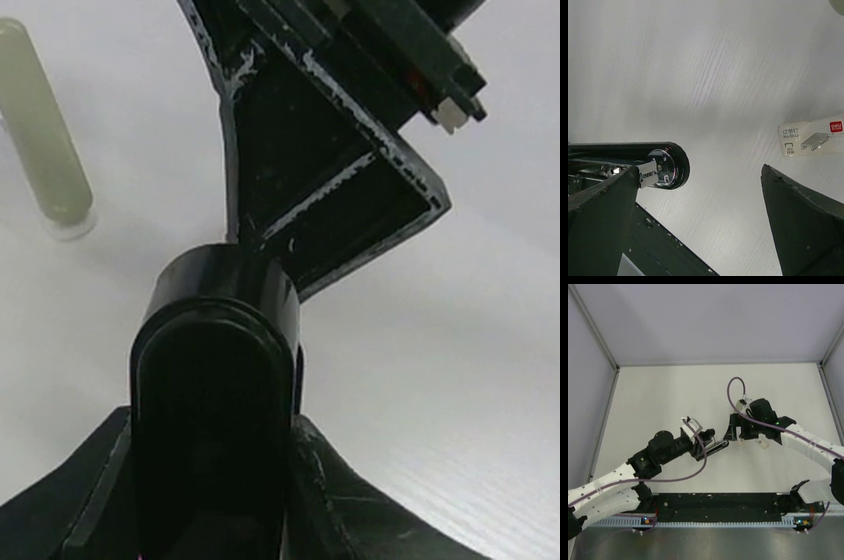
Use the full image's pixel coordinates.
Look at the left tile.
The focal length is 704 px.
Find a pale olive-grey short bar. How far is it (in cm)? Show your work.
Pixel: (36, 124)
Opposite edges: (10, 137), (62, 116)
Span in the image = sqrt((62 - 10)**2 + (137 - 116)**2) = 56 px
Real span ~ 2.8 cm
Distance = focal length * real span / span in the image = 704 * 2.8 / 56 = 35.2 cm
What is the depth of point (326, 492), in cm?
9.9
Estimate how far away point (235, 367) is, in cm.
11.1
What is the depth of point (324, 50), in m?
0.170
